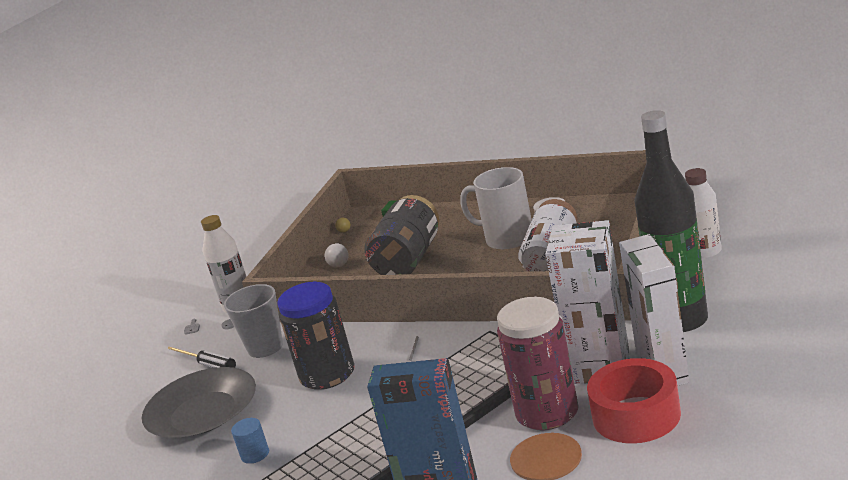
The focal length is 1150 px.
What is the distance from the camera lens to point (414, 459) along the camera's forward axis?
1306mm

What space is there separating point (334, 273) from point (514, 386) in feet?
1.902

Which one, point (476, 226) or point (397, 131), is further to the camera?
point (397, 131)

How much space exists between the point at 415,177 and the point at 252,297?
443 millimetres

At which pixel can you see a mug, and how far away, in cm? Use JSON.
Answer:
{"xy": [500, 207], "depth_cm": 181.8}

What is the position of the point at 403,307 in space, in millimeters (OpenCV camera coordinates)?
(-30, 100, 1710)

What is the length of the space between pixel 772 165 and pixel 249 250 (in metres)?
0.916

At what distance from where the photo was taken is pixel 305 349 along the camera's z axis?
157.0 centimetres

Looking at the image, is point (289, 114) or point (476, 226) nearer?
point (476, 226)

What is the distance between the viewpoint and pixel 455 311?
168.3cm

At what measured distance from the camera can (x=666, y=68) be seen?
2419mm

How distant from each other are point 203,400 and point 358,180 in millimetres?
599

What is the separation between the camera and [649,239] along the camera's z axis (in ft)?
4.697

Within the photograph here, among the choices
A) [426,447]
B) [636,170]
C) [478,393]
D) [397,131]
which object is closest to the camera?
[426,447]

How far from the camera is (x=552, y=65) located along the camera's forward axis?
2.586 metres

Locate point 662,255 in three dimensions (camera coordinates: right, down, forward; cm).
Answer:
(28.8, 1.9, 139.0)

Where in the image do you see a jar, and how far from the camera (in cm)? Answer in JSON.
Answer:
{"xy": [537, 363], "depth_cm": 136.6}

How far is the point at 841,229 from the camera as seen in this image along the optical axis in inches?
66.56

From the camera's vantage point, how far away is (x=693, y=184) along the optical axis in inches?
65.38
